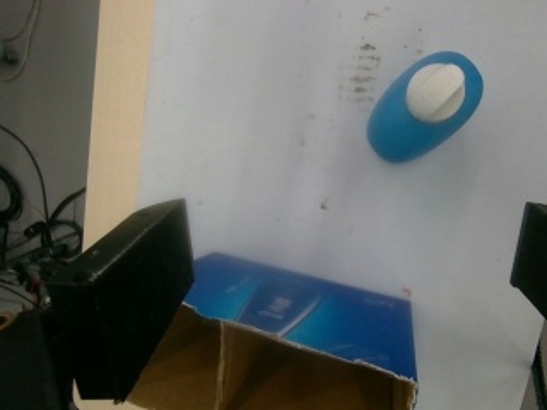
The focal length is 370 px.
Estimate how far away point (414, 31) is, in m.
0.39
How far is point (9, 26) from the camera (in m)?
1.23
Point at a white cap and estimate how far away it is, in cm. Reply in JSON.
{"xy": [436, 86], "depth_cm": 20.7}
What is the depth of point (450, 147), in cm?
39.3
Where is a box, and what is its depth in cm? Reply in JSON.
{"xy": [282, 340], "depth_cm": 28.2}
